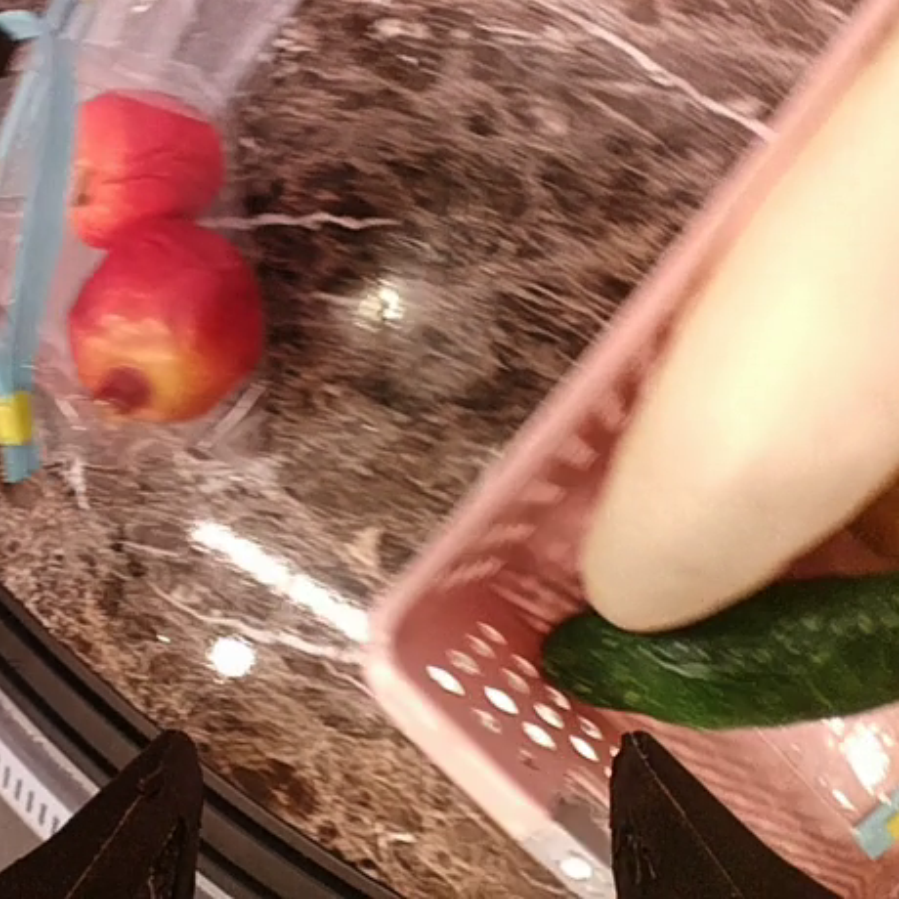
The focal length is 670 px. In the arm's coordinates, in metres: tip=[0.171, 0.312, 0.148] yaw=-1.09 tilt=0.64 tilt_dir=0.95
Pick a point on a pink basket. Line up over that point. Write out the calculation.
Pink basket: at (464, 624)
Spot straight below the gripper: (529, 632)
Offset right in the picture ≈ -0.014 m
Offset up in the picture ≈ 0.007 m
Picture right, in the arm's axes = (cos(yaw), sin(yaw)) = (cos(-1.09), sin(-1.09)) = (0.462, -0.887)
Picture up, in the arm's axes = (-sin(yaw), cos(yaw)) = (0.887, 0.462)
Move = offset right × picture right + offset up × picture up = -0.014 × (0.462, -0.887) + 0.007 × (0.887, 0.462) = (0.000, 0.016) m
Target = tip + move = (0.171, 0.312) + (0.000, 0.016) = (0.171, 0.328) m
Distance to move = √(0.000² + 0.016²) = 0.016 m
Lined up before moving (within 0.02 m)? 0.016 < 0.02, so yes
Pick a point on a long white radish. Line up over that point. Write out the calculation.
Long white radish: at (888, 262)
Spot straight below the gripper: (529, 632)
Offset right in the picture ≈ 0.088 m
Offset up in the picture ≈ 0.084 m
Picture right, in the arm's axes = (cos(yaw), sin(yaw)) = (cos(-1.09), sin(-1.09)) = (0.462, -0.887)
Picture up, in the arm's axes = (-sin(yaw), cos(yaw)) = (0.887, 0.462)
Move = offset right × picture right + offset up × picture up = 0.088 × (0.462, -0.887) + 0.084 × (0.887, 0.462) = (0.115, -0.039) m
Target = tip + move = (0.171, 0.312) + (0.115, -0.039) = (0.286, 0.273) m
Distance to move = √(0.115² + (-0.039)²) = 0.121 m
Lined up before moving (within 0.02 m)? 0.121 ≥ 0.02, so no
